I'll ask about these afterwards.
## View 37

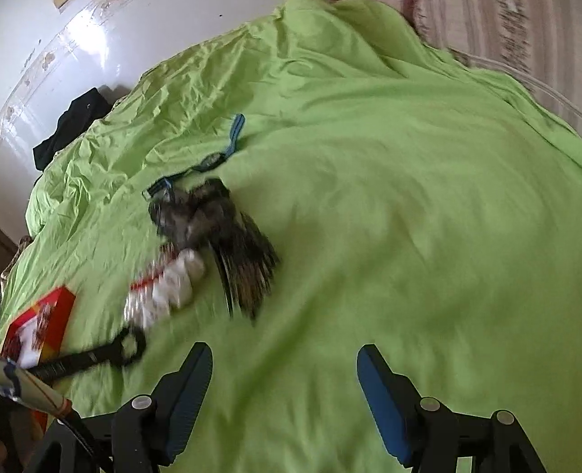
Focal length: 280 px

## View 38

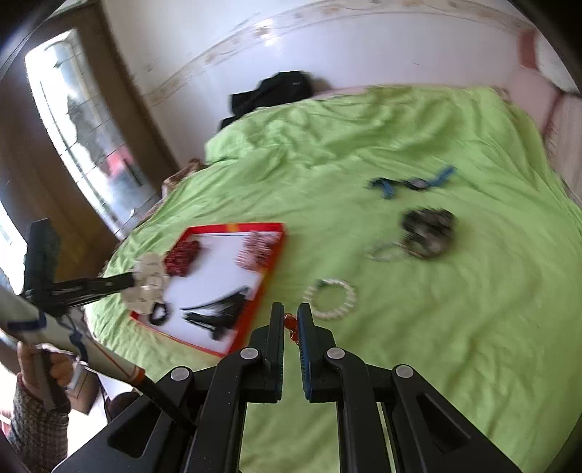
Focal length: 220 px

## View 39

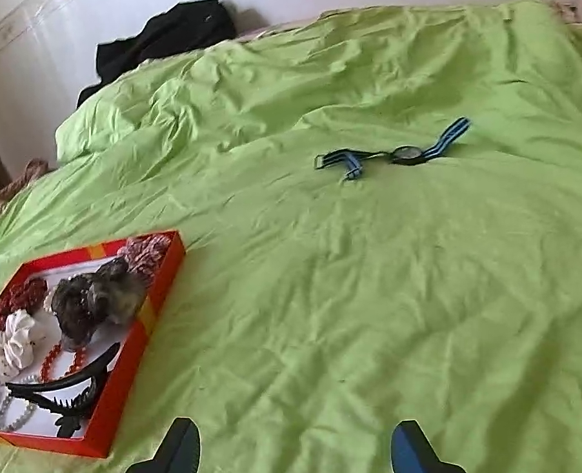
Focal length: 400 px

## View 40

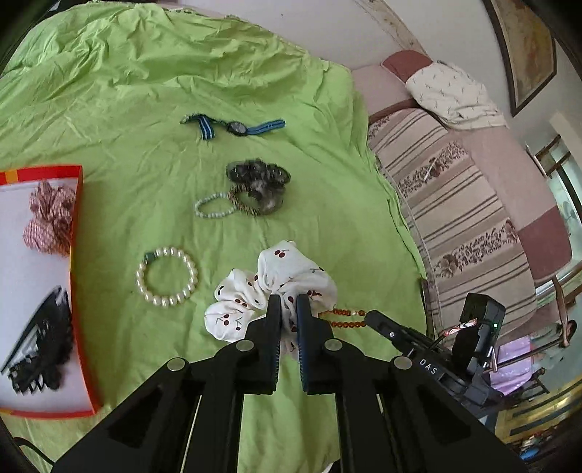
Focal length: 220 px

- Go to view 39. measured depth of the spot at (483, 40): 53.1 centimetres
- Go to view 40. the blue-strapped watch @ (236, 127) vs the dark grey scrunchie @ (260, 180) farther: The blue-strapped watch
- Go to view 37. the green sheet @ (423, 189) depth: 21.2 centimetres
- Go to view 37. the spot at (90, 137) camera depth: 51.5 centimetres
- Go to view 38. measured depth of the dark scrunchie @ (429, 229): 28.1 centimetres
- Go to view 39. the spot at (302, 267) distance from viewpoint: 36.9 centimetres
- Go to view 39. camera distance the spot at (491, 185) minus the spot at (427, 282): 9.6 centimetres
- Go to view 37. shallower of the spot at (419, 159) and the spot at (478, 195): The spot at (478, 195)
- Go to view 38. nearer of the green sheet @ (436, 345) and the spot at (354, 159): The green sheet @ (436, 345)
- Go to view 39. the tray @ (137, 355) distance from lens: 31.4 centimetres
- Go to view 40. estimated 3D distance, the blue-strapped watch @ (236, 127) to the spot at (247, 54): 19.8 centimetres
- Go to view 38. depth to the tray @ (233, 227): 47.4 centimetres
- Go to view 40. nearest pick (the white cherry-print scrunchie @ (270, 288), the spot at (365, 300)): The white cherry-print scrunchie @ (270, 288)
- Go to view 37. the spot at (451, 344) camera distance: 12.9 centimetres
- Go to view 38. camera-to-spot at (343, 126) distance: 51.5 centimetres
